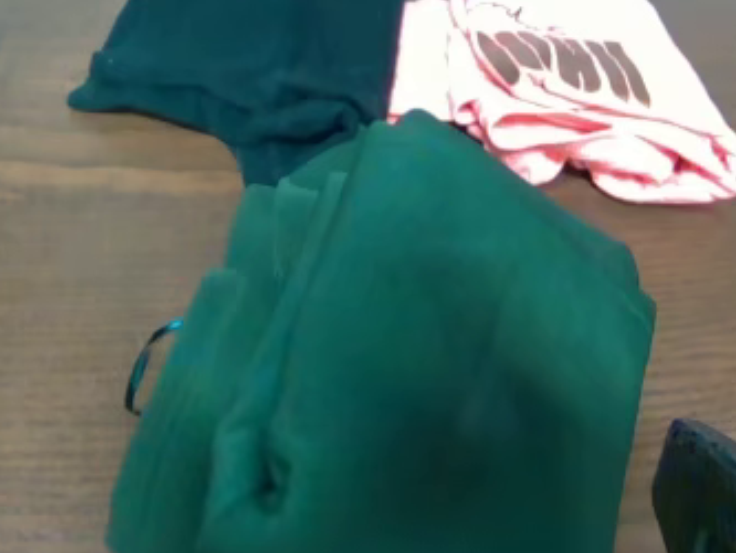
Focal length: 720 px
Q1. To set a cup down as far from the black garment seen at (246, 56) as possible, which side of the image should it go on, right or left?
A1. Right

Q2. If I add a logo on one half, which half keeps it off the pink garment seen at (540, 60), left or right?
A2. Left

